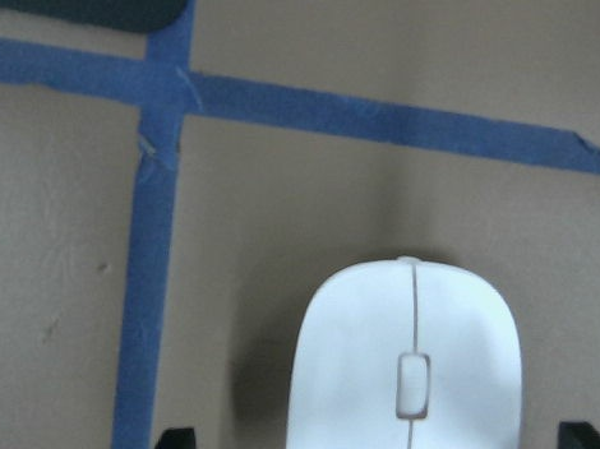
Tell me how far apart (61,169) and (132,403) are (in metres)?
0.06

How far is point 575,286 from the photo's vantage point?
0.519 ft

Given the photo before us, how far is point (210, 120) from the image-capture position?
0.14 metres

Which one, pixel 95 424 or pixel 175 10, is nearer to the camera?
pixel 175 10

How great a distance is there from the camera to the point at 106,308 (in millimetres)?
153

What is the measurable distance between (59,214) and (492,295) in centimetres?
10.7

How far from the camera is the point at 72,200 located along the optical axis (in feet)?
0.48

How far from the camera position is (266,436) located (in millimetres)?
164

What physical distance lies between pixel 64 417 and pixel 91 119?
0.08 meters

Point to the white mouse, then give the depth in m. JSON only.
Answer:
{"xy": [401, 403], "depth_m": 0.139}

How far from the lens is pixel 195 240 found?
0.15m

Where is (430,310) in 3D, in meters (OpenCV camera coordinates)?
(0.031, 0.020, 0.140)

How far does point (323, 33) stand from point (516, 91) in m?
0.05

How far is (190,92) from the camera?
142 mm

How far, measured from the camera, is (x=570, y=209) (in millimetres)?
153

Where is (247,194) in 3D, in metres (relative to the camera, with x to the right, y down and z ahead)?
(-0.013, -0.007, 0.148)
